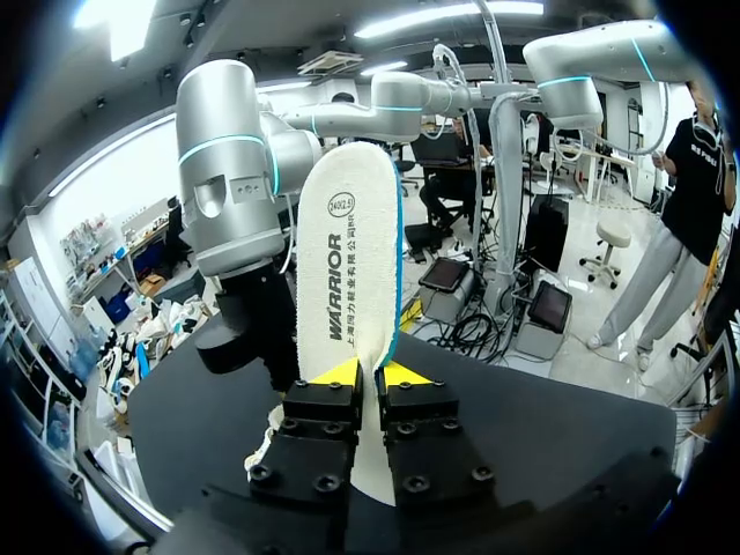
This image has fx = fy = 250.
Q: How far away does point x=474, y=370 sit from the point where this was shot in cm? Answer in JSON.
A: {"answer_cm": 36.4}
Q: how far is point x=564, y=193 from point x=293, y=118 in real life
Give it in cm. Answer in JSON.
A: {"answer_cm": 393.9}
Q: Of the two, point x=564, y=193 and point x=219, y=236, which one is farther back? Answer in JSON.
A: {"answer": "point x=564, y=193"}
